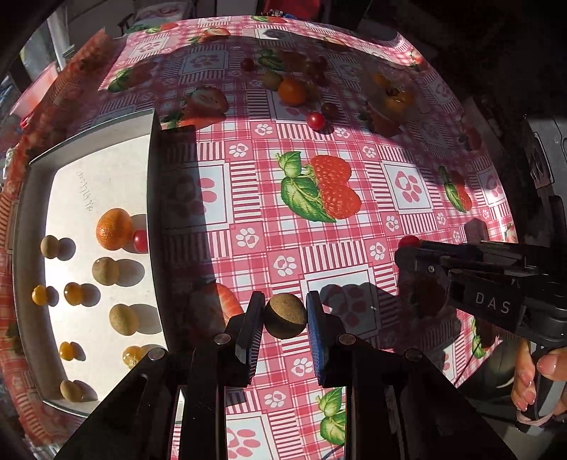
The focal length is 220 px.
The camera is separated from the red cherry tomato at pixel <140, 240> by 151 millimeters.
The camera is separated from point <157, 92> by 209 millimeters.
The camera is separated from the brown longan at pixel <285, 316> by 105 millimeters.
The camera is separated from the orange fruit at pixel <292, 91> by 213 millimeters.
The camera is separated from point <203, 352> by 70 millimeters.
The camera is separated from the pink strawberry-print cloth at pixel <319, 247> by 200 millimeters.
